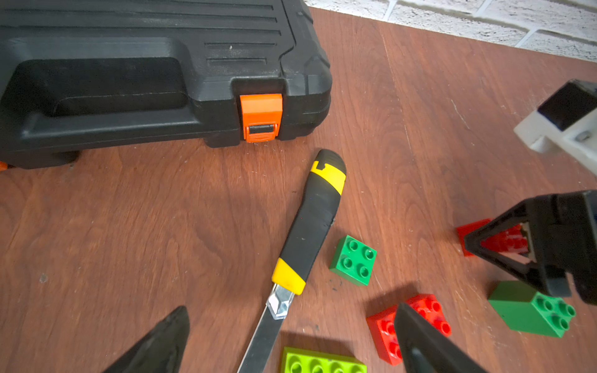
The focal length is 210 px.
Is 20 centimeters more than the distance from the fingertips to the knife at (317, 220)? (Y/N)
Y
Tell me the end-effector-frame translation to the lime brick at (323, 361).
Right: 2.2 centimeters, down: 9.0 centimeters and forward: 2.4 centimeters
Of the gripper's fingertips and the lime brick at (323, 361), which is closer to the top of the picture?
The gripper's fingertips
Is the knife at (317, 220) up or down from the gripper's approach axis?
Down
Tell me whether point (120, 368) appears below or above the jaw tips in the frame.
Below
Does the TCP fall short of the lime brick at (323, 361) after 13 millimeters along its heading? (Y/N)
Y
